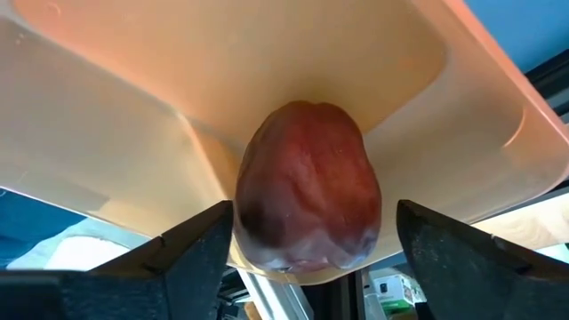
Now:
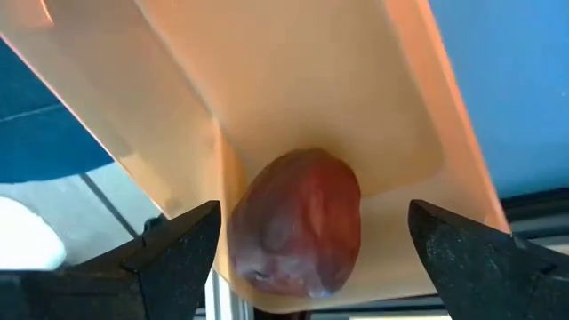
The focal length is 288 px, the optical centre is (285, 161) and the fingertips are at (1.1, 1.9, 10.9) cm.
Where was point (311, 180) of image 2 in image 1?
[293, 144]
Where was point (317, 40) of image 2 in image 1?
out of view
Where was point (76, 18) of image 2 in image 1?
out of view
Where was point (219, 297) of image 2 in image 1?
[260, 288]
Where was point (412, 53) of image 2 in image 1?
out of view
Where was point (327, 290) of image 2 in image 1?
[360, 255]
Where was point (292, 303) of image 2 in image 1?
[334, 272]
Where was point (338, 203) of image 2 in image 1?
[332, 157]
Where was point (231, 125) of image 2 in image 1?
[199, 113]
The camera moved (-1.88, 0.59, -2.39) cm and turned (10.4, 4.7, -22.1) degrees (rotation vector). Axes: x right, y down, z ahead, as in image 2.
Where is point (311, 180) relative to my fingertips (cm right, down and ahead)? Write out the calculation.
Match in image 1: (293, 144)
Lens distortion: small
With the camera's turn undone = (293, 144) rotated by (-10.4, -4.7, 22.1) degrees = (266, 195)
Disparity in x = 266 - 311 = -45 px
Pixels from centre = 266 - 285 = -19 px
Depth = (focal length * move right - pixels from centre * move ahead) / disparity = (288 * (-1.88) - (-19) * (-2.39)) / (-45) = (-541.44 - 45.41) / (-45) = -586.85 / (-45) = 13.0 cm
Right of the camera = (x - centre x) * depth / focal length = (311 - 285) * 13.0 / 288 = 1.2 cm
Down from the camera = (y - centre y) * depth / focal length = (180 - 161) * 13.0 / 288 = 0.9 cm
From the fingertips = (right, down, depth) - fingertips = (1.2, 0.9, 13.0) - (1.1, 1.9, 10.9) = (0.1, -1.0, 2.1) cm
Would the fingertips close on that exact spot? no
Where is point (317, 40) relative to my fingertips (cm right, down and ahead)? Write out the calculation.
Match in image 1: out of view, so can't triangulate
Depth by eye ~ 14.3 cm
Right of the camera = (x - centre x) * depth / focal length = (317 - 285) * 14.3 / 288 = 1.6 cm
Down from the camera = (y - centre y) * depth / focal length = (40 - 161) * 14.3 / 288 = -6.0 cm
From the fingertips = (right, down, depth) - fingertips = (1.6, -6.0, 14.3) - (1.1, 1.9, 10.9) = (0.5, -7.9, 3.4) cm
Would the fingertips close on that exact spot? no
